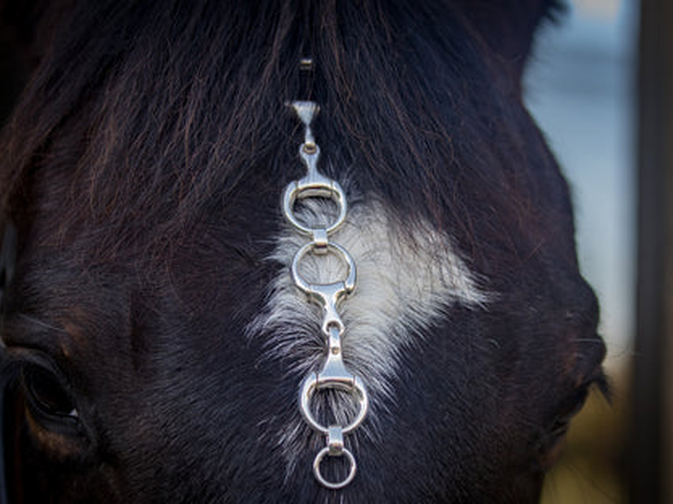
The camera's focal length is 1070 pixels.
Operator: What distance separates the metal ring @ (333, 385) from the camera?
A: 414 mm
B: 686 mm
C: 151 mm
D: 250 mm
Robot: A: 414 mm
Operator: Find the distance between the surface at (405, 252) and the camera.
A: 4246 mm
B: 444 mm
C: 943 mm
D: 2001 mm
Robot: B: 444 mm
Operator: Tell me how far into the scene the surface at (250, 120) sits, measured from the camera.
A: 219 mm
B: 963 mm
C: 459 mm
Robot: C: 459 mm
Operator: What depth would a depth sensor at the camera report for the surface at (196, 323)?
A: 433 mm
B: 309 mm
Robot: A: 433 mm
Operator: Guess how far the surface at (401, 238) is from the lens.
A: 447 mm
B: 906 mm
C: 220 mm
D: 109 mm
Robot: A: 447 mm
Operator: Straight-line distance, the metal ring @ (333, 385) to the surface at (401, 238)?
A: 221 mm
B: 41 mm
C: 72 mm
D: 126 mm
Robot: C: 72 mm
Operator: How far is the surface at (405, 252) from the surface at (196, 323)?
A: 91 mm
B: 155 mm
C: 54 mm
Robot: A: 91 mm
